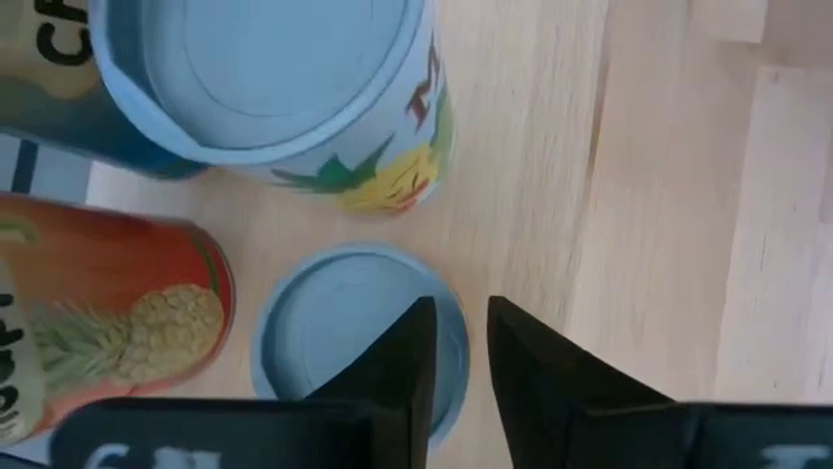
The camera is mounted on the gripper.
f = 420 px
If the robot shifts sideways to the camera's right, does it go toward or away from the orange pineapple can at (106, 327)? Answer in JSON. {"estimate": "away from"}
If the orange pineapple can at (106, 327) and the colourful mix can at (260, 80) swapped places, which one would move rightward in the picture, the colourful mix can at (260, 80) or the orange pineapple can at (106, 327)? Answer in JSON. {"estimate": "the orange pineapple can"}
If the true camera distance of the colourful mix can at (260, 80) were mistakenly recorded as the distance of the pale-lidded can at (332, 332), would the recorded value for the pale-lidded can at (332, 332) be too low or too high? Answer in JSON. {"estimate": "too low"}
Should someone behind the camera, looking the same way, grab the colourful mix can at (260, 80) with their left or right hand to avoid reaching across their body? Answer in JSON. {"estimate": "left"}
